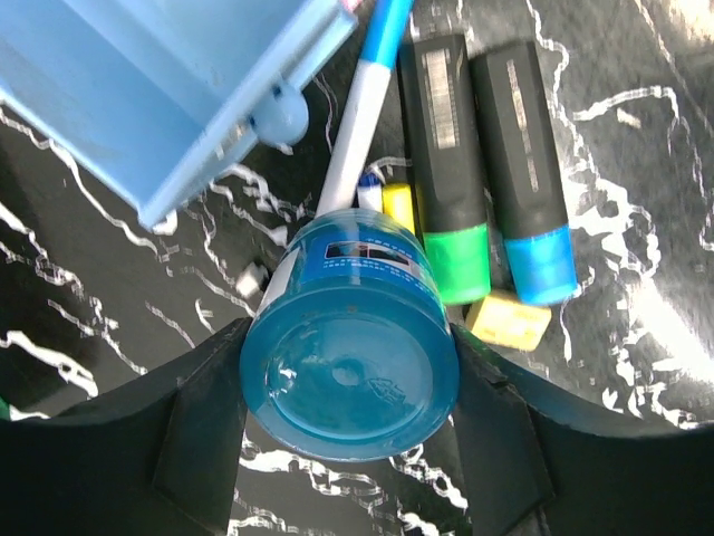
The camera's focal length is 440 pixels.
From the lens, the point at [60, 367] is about 0.229 meters away.
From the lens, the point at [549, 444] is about 0.068 meters away.
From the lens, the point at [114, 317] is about 0.216 meters away.
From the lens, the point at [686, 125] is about 0.174 meters away.
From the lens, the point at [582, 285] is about 0.205 meters away.
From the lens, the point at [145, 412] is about 0.069 meters away.
